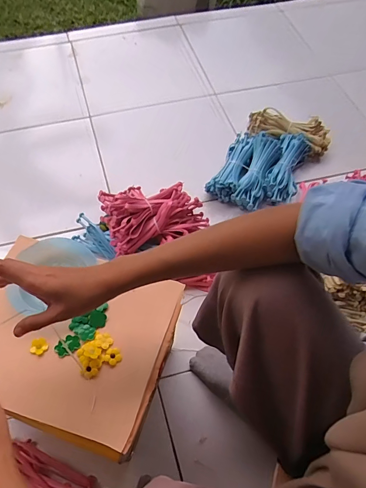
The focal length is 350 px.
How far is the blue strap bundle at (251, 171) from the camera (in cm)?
88.9
